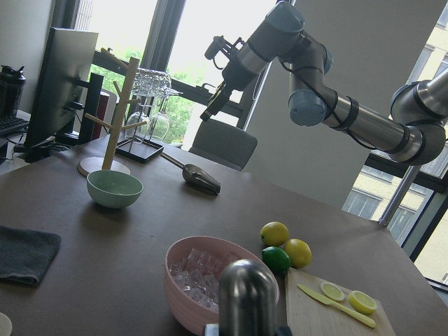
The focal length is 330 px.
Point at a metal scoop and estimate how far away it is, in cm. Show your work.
Pixel: (197, 178)
Edges: (161, 155), (219, 190)
Size in the image = √((219 - 161)² + (190 - 155)²) = 68 px
Real size ≈ 23.4 cm
Depth = focal length × real size / size in the image = 330 × 23.4 / 68 = 113.6 cm
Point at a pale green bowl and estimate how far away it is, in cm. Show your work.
Pixel: (122, 185)
Edges: (87, 189), (142, 189)
Size in the image = 142 - 87 = 55 px
Real size ≈ 13.0 cm
Depth = focal length × real size / size in the image = 330 × 13.0 / 55 = 78.0 cm
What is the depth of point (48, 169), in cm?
85.7
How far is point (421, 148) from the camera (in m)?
0.824
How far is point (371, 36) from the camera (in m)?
2.170
